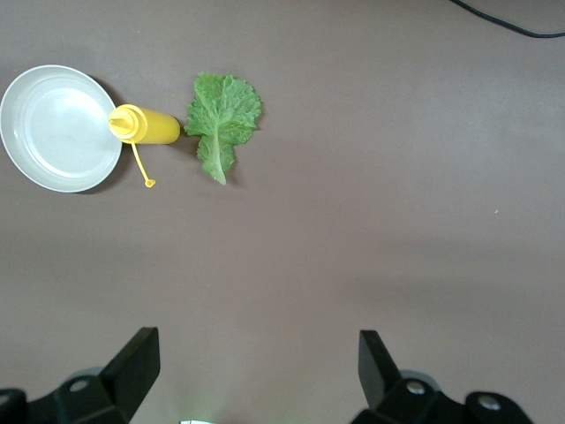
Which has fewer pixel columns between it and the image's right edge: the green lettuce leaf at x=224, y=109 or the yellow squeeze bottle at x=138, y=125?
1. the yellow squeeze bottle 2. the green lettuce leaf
2
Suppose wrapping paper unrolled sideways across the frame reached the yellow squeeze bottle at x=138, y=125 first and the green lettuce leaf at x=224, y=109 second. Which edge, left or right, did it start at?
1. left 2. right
1
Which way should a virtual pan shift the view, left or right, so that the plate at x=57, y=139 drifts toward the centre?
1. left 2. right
1
